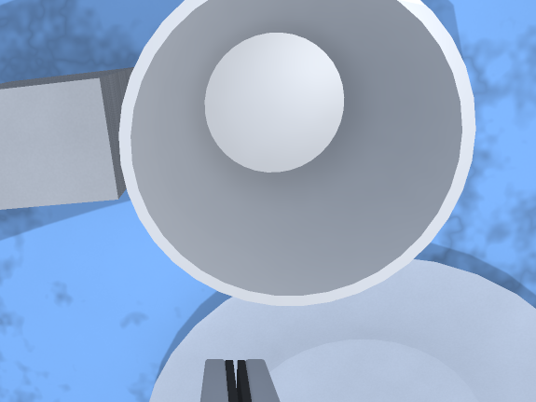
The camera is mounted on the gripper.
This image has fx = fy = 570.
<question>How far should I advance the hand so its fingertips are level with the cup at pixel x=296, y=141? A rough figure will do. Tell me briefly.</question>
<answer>It's 9 centimeters.</answer>
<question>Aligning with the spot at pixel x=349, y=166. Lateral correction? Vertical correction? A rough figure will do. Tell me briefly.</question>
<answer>Correction is 4 centimeters to the right and 5 centimeters up.</answer>
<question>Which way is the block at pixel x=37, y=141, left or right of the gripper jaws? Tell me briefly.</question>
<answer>It's left for the block at pixel x=37, y=141.</answer>
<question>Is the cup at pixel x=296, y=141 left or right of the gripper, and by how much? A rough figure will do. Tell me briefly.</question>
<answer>It comes to 3 centimeters to the right.</answer>
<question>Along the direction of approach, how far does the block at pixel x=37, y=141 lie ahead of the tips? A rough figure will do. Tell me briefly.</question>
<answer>4 centimeters or so.</answer>
